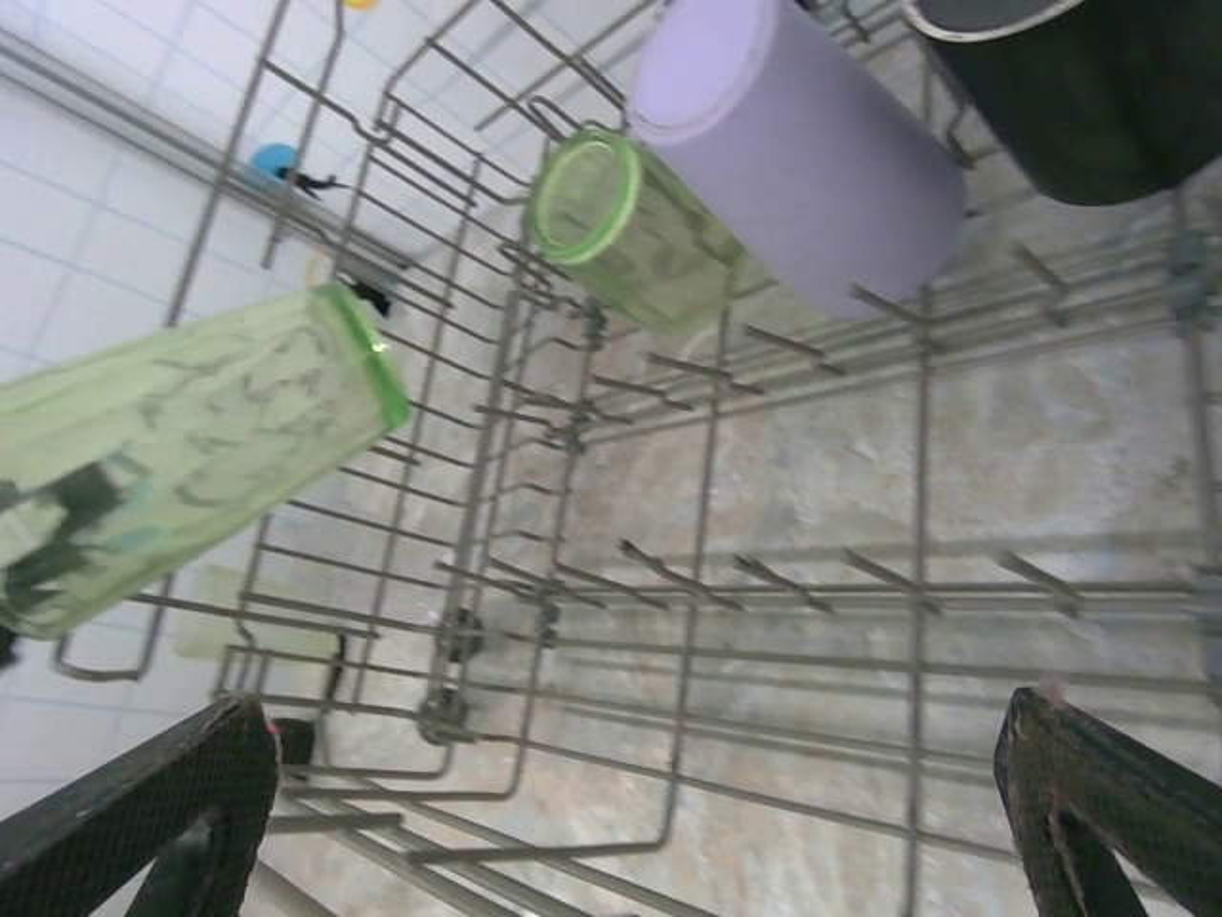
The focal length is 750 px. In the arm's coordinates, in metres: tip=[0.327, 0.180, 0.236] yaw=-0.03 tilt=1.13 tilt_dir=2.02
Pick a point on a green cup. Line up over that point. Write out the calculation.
Green cup: at (149, 447)
Where the gripper would land: (1128, 801)
Offset right in the picture ≈ -0.209 m
Offset up in the picture ≈ 0.110 m
Picture right, in the arm's axes = (cos(yaw), sin(yaw)) = (cos(-0.03), sin(-0.03)) = (1.000, -0.030)
Picture up, in the arm's axes = (-sin(yaw), cos(yaw)) = (0.030, 1.000)
Move = offset right × picture right + offset up × picture up = -0.209 × (1.000, -0.030) + 0.110 × (0.030, 1.000) = (-0.206, 0.116) m
Target = tip + move = (0.327, 0.180) + (-0.206, 0.116) = (0.121, 0.296) m
Length of the move = √((-0.206)² + 0.116²) = 0.236 m
Lined up to begin with (within 0.02 m)? 0.236 ≥ 0.02, so no
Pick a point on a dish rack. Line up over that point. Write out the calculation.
Dish rack: at (617, 698)
Where the gripper would land: (1128, 801)
Offset right in the picture ≈ -0.231 m
Offset up in the picture ≈ 0.060 m
Picture right, in the arm's axes = (cos(yaw), sin(yaw)) = (cos(-0.03), sin(-0.03)) = (1.000, -0.030)
Picture up, in the arm's axes = (-sin(yaw), cos(yaw)) = (0.030, 1.000)
Move = offset right × picture right + offset up × picture up = -0.231 × (1.000, -0.030) + 0.060 × (0.030, 1.000) = (-0.229, 0.067) m
Target = tip + move = (0.327, 0.180) + (-0.229, 0.067) = (0.098, 0.247) m
Length of the move = √((-0.229)² + 0.067²) = 0.239 m
Lined up to begin with (within 0.02 m)? 0.239 ≥ 0.02, so no
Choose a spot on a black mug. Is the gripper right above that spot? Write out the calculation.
Black mug: at (1096, 90)
Where the gripper would land: (1128, 801)
Offset right in the picture ≈ 0.067 m, after correcting for the viewing angle (in raw pixels, the point is left of the landing spot)
Offset up in the picture ≈ 0.178 m
Picture right, in the arm's axes = (cos(yaw), sin(yaw)) = (cos(-0.03), sin(-0.03)) = (1.000, -0.030)
Picture up, in the arm's axes = (-sin(yaw), cos(yaw)) = (0.030, 1.000)
Move = offset right × picture right + offset up × picture up = 0.067 × (1.000, -0.030) + 0.178 × (0.030, 1.000) = (0.072, 0.176) m
Target = tip + move = (0.327, 0.180) + (0.072, 0.176) = (0.399, 0.356) m
Length of the move = √(0.072² + 0.176²) = 0.190 m
Lined up (within 0.02 m)? 0.190 ≥ 0.02, so no
